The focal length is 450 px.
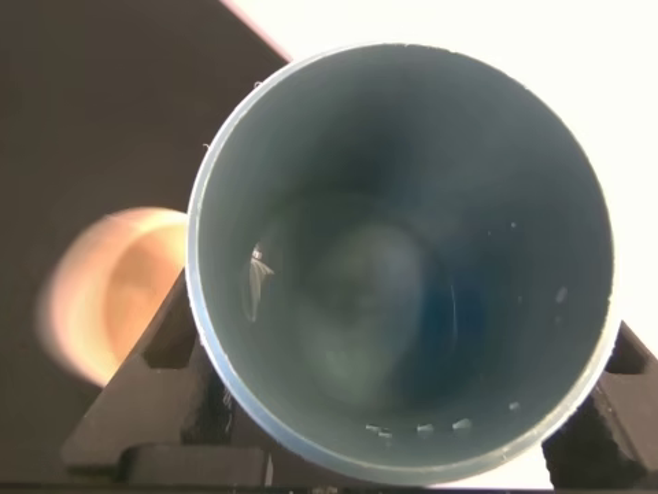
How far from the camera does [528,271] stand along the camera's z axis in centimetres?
9.2

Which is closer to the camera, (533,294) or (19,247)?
(533,294)

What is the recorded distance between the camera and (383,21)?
1.247ft

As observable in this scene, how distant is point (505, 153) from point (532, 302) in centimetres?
3.1

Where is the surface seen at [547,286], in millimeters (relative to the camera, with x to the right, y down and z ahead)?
(43, 8, 85)

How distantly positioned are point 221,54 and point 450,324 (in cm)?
31.7

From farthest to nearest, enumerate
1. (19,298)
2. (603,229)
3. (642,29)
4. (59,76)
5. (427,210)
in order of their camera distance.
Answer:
(642,29), (59,76), (19,298), (427,210), (603,229)

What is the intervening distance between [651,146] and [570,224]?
36.1cm

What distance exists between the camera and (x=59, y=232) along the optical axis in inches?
10.17

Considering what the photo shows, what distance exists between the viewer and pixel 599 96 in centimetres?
36.0

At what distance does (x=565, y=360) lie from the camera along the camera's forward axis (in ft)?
0.233

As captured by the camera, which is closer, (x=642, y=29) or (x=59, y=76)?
(x=59, y=76)

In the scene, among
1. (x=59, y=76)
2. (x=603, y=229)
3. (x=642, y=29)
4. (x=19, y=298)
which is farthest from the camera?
(x=642, y=29)

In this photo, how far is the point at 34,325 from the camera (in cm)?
24.3

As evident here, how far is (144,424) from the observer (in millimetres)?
69

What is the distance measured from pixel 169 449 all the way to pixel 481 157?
7.9cm

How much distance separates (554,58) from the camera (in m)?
0.366

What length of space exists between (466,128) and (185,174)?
0.864 ft

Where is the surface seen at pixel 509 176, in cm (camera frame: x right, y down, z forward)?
(3.7, -1.4, 9.0)

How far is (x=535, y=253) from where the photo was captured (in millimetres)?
89

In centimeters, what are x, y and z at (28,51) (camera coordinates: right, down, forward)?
(-17.4, -11.3, 26.3)

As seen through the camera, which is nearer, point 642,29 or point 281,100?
point 281,100

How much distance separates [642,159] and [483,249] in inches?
13.19
